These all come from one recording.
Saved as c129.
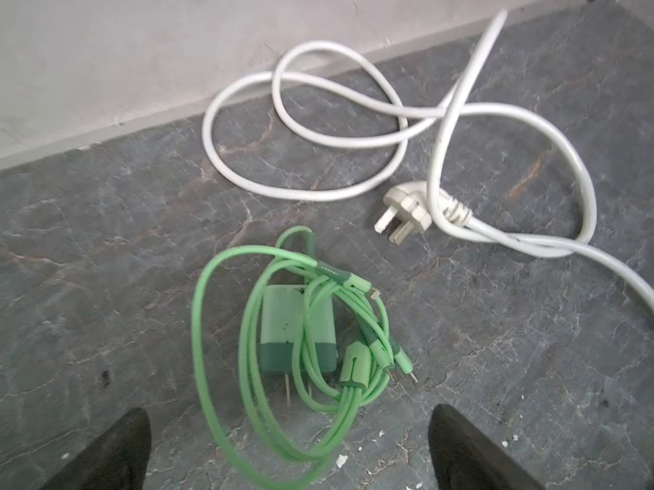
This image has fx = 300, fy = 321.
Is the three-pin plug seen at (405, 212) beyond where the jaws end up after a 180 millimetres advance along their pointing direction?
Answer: No.
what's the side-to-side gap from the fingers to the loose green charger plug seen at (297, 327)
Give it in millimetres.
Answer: From here, 5 millimetres right.
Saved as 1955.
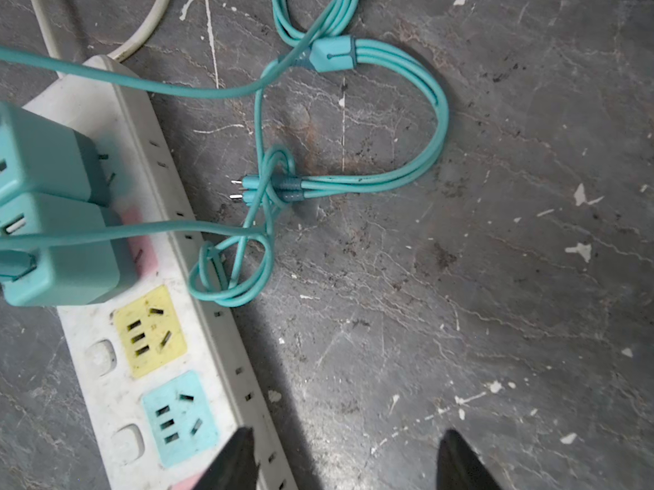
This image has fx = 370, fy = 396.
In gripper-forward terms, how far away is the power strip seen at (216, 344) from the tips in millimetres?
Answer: Around 79 millimetres to go.
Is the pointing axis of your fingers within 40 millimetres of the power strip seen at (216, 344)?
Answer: No.
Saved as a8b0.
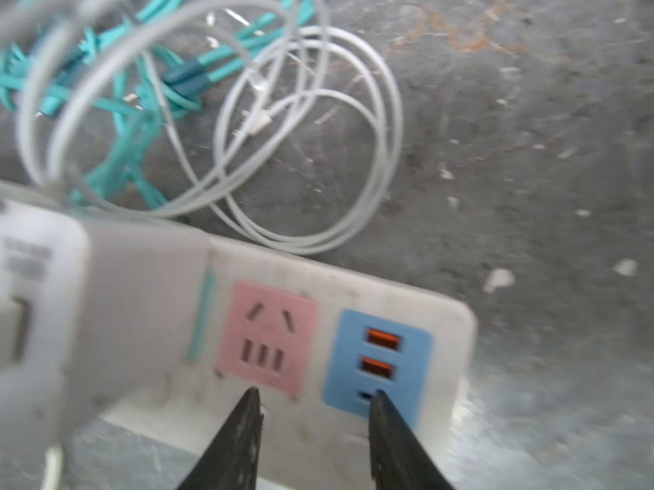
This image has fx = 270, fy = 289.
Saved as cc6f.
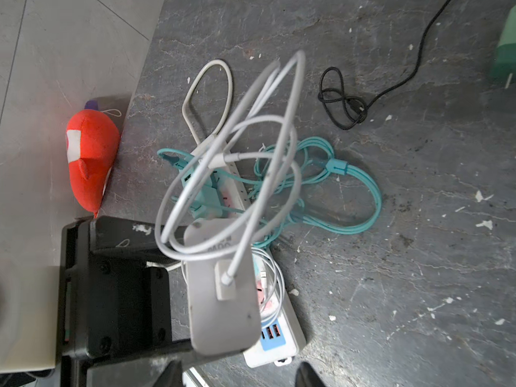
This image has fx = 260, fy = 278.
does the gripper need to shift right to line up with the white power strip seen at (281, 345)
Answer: Yes.
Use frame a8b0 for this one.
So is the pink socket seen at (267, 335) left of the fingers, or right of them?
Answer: For the pink socket seen at (267, 335), it's left.
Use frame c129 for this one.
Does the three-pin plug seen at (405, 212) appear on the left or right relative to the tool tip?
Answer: From what I can see, right.
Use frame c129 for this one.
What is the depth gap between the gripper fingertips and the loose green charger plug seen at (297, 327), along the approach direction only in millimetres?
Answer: It's 69 millimetres.
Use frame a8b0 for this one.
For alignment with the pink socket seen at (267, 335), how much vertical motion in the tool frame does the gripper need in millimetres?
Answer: Roughly 12 millimetres up.
